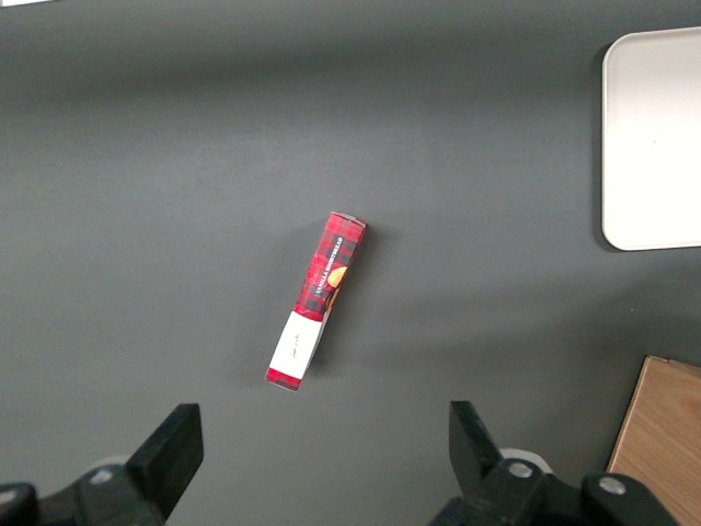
measured depth of pixel column 666, row 273:
54.8cm
camera depth of pixel column 489, row 447:
11.0cm
lens-to-pixel column 229, row 149 distance:
54.1cm
distance from camera to pixel column 222, row 27:
52.5cm
camera-to-pixel column 44, row 453 distance:
60.0cm
